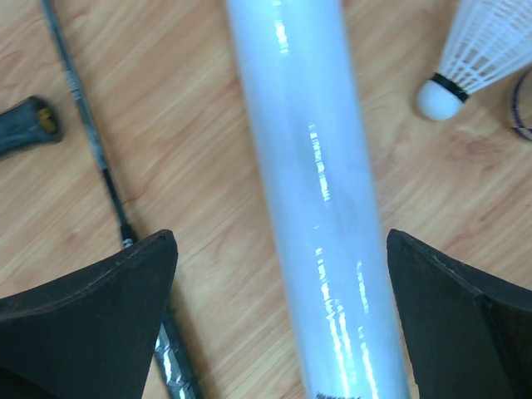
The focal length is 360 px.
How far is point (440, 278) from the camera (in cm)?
9.7
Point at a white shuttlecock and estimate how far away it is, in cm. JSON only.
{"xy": [504, 31], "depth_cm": 18.8}
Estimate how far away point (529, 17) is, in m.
0.18
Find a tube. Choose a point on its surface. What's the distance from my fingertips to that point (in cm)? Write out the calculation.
Where the fingertips would meet: at (268, 240), depth ≈ 14.9 cm
Tube: at (289, 36), depth ≈ 18.6 cm
Ahead = object depth - fingertip depth = 18.6 - 14.9 = 3.7 cm
Right of the fingertips ≈ 1.0 cm
Down from the fingertips ≈ -10.2 cm
Straight-line distance = sqrt(ahead^2 + right^2 + down^2) = sqrt(3.7^2 + 1.0^2 + (-10.2)^2) = 10.9 cm
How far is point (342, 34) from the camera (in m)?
0.19
